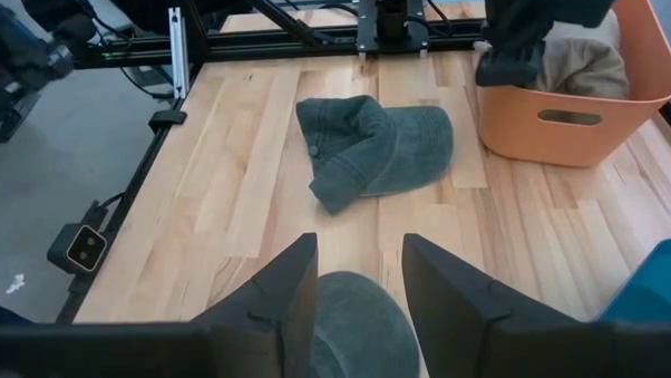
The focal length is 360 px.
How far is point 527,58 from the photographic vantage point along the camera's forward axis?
348mm

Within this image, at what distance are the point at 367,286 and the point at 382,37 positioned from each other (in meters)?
0.464

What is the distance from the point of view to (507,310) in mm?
64

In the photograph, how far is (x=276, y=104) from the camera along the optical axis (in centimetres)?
59.1

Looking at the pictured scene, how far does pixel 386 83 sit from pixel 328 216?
0.278 m

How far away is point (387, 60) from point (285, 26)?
0.614 ft

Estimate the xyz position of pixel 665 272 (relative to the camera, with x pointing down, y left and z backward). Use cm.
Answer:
(7.7, -30.4, -33.6)

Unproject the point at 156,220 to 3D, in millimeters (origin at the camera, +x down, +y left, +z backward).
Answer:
(40, 231, -464)

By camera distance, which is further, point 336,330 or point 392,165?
point 392,165

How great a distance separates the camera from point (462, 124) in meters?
0.525

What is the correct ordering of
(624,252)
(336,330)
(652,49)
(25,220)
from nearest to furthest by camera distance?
1. (336,330)
2. (624,252)
3. (652,49)
4. (25,220)

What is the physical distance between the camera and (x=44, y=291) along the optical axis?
4.489 feet

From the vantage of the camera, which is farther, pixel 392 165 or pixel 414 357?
pixel 392 165

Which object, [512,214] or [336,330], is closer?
[336,330]

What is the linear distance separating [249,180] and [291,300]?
44.3 cm

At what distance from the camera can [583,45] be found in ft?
1.388

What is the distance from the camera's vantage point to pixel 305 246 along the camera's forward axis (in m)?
0.093

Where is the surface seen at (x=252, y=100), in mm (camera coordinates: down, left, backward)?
(-147, 139, -603)

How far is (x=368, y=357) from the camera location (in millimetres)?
308

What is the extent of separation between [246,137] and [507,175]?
36.6cm

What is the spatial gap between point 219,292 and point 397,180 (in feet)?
0.804

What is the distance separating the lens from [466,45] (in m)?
0.639

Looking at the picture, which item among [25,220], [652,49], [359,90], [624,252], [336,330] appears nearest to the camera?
[336,330]
